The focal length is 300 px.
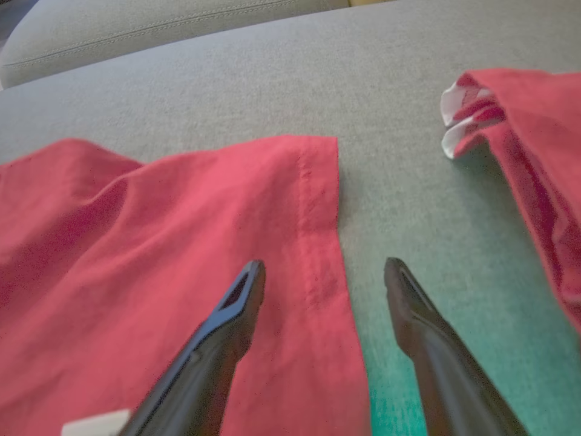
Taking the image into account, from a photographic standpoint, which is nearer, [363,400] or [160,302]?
[363,400]

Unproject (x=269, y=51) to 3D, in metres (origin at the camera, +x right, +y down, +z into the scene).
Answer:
(-0.016, -0.129, 0.245)

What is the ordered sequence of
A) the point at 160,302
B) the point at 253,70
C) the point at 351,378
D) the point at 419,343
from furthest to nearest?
1. the point at 253,70
2. the point at 160,302
3. the point at 351,378
4. the point at 419,343

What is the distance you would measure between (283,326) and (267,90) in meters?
0.158

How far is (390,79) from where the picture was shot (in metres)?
0.188

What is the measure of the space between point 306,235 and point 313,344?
0.045 metres

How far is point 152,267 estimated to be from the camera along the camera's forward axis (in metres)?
0.125

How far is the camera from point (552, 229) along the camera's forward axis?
0.250 ft

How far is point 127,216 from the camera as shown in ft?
0.452

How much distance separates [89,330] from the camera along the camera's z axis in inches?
4.68

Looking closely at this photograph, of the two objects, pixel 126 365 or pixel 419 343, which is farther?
pixel 126 365

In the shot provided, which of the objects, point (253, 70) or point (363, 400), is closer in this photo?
point (363, 400)

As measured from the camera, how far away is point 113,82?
0.266 m

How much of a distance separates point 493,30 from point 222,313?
260 millimetres

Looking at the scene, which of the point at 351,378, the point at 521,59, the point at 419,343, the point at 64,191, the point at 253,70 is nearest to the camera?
the point at 419,343

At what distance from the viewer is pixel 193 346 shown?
74mm

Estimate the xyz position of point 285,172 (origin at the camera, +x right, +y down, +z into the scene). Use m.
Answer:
(-0.002, -0.020, 0.134)

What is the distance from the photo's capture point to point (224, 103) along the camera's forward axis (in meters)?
0.207

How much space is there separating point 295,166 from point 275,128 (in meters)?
0.053

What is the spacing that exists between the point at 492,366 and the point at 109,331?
140 mm

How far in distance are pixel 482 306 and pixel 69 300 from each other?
0.159 m

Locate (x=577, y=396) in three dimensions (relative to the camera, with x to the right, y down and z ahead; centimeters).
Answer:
(9.1, 5.6, 7.9)

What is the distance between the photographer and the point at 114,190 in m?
0.142
